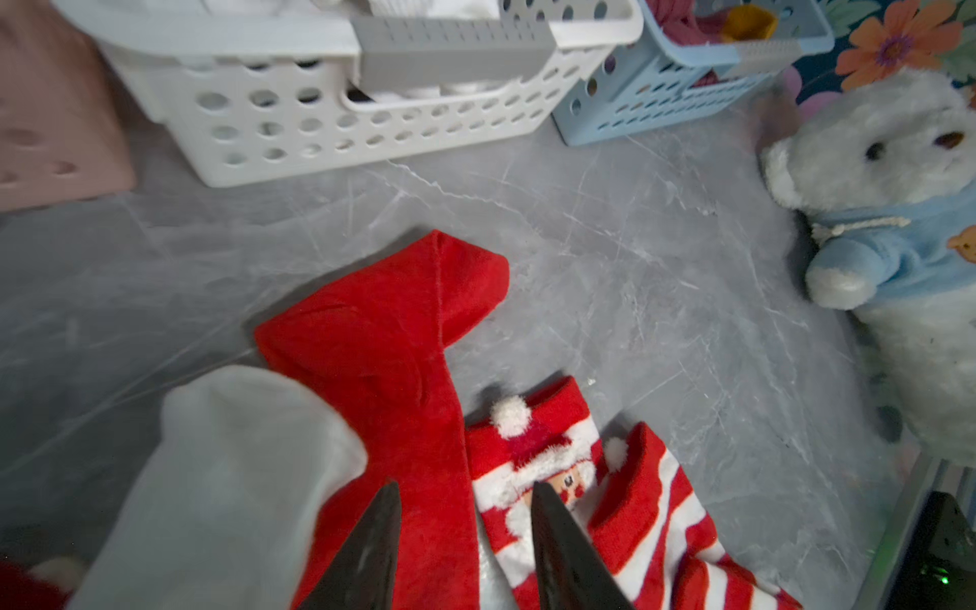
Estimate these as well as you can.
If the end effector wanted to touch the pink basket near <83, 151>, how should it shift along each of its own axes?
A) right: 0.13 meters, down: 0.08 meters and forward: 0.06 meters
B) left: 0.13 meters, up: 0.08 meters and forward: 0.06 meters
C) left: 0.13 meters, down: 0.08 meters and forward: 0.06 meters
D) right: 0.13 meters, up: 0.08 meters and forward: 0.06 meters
B
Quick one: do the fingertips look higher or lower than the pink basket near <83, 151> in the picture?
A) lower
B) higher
A
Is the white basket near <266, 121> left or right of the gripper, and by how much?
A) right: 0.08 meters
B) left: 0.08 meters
B
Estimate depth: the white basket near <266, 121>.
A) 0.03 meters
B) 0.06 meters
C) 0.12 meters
C
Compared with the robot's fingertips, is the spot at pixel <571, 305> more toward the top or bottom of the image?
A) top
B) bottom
A
